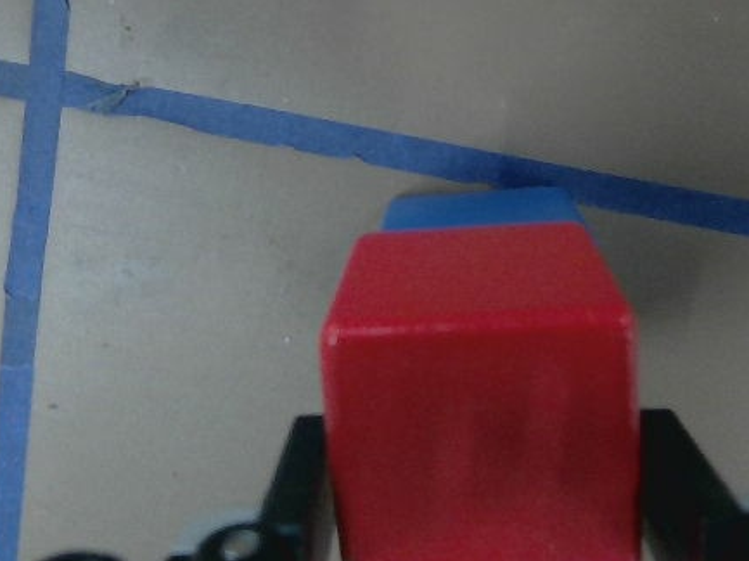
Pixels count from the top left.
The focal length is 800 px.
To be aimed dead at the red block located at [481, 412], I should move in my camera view up.
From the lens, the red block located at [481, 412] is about 132 millimeters away.
